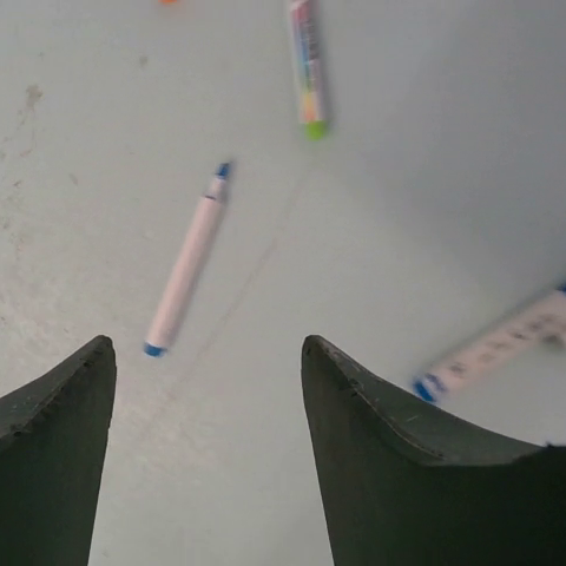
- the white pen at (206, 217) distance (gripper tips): 14 cm.
